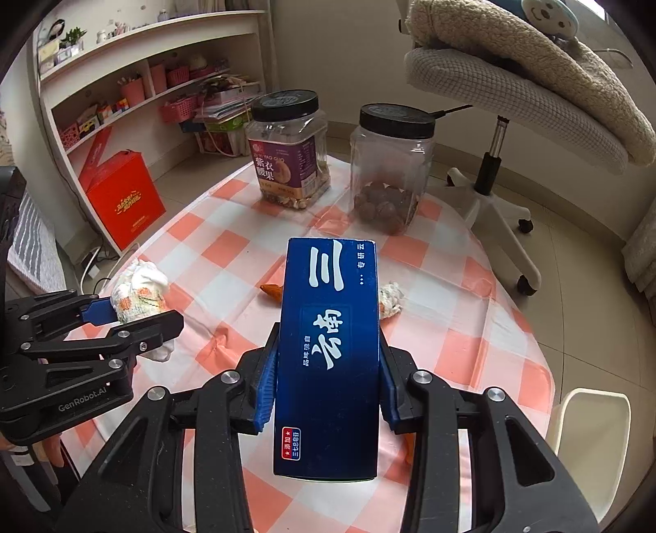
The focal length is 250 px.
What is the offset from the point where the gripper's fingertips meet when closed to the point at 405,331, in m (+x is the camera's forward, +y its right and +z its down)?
(0.120, 0.079, 0.030)

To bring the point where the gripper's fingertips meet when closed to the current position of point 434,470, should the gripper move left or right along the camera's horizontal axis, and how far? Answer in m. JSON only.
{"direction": "right", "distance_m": 0.024}

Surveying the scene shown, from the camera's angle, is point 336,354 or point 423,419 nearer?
point 423,419

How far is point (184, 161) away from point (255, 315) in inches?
53.09

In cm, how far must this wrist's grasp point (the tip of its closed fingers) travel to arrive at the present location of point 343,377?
4.0

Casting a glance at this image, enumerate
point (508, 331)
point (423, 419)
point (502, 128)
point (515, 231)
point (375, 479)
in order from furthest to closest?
point (515, 231) → point (502, 128) → point (508, 331) → point (375, 479) → point (423, 419)

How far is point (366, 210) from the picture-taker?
0.344 metres

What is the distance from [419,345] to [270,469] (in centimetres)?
18.9

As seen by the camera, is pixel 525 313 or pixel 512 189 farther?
pixel 512 189

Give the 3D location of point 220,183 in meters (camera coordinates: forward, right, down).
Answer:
(0.455, -0.216, -0.170)

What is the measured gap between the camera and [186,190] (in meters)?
0.958

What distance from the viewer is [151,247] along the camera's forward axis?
34.6cm

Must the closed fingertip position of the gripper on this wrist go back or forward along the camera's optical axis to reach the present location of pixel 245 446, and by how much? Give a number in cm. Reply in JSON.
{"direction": "forward", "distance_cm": 4.9}

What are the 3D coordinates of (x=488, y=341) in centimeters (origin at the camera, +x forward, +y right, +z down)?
(22.8, 17.6, 8.0)

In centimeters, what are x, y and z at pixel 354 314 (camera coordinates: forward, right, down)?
(9.9, 1.0, 1.8)

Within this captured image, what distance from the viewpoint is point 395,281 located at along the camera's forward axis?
28.6cm

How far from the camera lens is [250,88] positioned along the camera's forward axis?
37.67 inches

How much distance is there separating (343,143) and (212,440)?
1.281 m

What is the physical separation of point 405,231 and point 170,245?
36.0 cm

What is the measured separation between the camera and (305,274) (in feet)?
0.349

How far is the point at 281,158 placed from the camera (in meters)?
0.312

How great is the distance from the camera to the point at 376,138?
25.4cm

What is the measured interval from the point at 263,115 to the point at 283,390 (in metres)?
0.307

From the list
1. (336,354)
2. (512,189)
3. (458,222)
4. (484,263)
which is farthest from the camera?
(512,189)

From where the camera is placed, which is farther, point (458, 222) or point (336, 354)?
point (458, 222)

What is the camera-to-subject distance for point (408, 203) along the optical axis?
31.1cm
